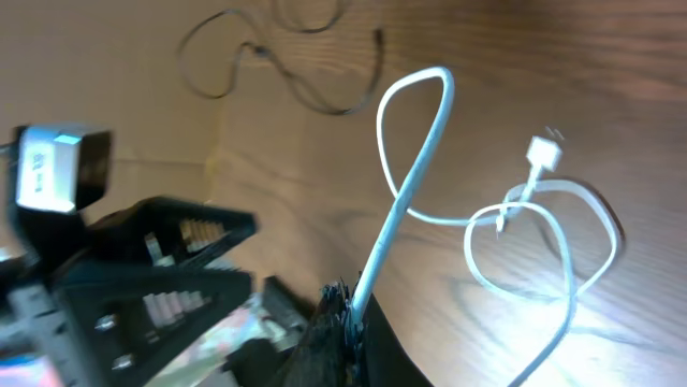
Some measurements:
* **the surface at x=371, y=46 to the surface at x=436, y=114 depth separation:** 76 mm
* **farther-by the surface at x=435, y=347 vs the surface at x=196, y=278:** 243 mm
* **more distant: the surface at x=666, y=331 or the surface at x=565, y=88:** the surface at x=565, y=88
